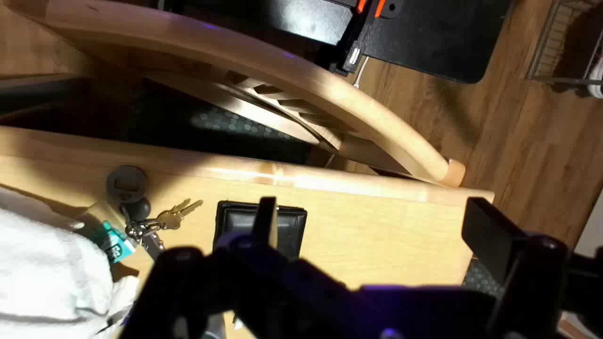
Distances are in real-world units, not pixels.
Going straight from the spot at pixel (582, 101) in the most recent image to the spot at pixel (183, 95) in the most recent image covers sixty-eight inches.
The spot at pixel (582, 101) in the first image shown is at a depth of sixty-one inches.
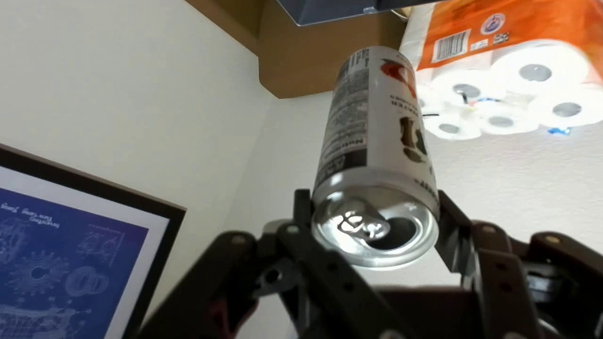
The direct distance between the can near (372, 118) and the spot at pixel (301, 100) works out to forty-six inches.
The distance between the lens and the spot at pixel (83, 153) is forty inches.
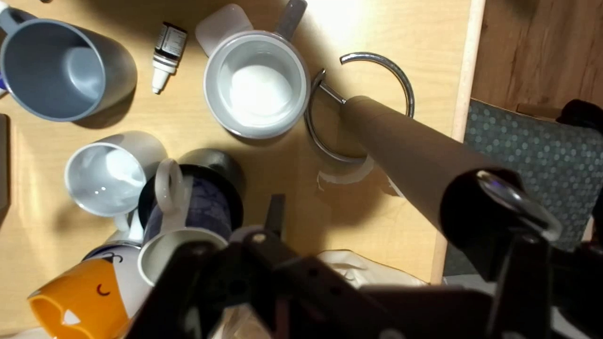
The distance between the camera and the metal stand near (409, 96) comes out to seventeen inches.
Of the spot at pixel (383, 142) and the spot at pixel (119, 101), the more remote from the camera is the spot at pixel (119, 101).
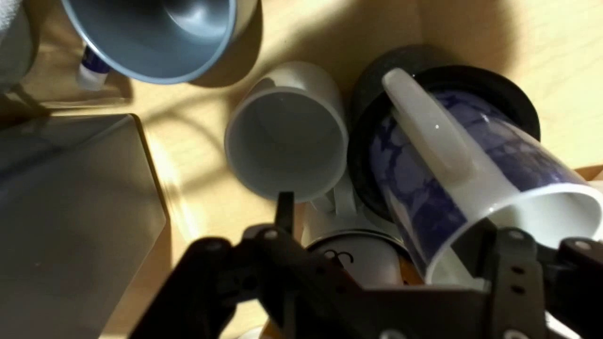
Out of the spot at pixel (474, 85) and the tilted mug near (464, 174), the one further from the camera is the spot at pixel (474, 85).
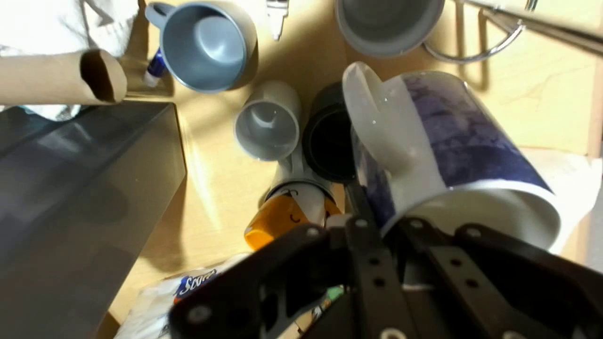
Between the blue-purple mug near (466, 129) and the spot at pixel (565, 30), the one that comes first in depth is the blue-purple mug near (466, 129).
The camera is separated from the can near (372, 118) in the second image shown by seven inches.
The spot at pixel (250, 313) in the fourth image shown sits sixteen inches from the camera.
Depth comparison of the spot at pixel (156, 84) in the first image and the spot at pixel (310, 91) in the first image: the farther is the spot at pixel (156, 84) in the first image.
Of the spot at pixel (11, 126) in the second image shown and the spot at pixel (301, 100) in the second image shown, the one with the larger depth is the spot at pixel (301, 100) in the second image shown.
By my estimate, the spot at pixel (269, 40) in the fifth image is seventeen inches from the camera.
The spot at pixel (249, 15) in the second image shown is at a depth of fifty-one inches.
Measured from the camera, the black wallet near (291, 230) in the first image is eighteen inches away.
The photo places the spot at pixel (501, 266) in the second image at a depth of four inches.
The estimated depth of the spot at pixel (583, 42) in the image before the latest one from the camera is ten inches.
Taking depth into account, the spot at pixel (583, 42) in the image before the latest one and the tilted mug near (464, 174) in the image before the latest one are eight inches apart.
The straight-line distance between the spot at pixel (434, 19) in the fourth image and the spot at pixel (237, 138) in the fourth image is six inches.
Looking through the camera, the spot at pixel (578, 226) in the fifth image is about twenty-one inches away.
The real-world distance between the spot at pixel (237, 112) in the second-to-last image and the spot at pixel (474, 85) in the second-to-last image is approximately five inches.
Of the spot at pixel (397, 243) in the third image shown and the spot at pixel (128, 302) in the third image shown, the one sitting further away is the spot at pixel (397, 243) in the third image shown.
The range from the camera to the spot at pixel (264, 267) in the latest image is four inches.
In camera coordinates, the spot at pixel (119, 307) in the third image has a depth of thirteen inches.
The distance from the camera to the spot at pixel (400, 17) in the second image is thirty-seven inches.
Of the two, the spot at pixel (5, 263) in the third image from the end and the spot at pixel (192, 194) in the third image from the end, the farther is the spot at pixel (5, 263) in the third image from the end.
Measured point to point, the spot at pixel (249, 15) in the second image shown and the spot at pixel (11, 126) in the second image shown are thirty-three inches apart.
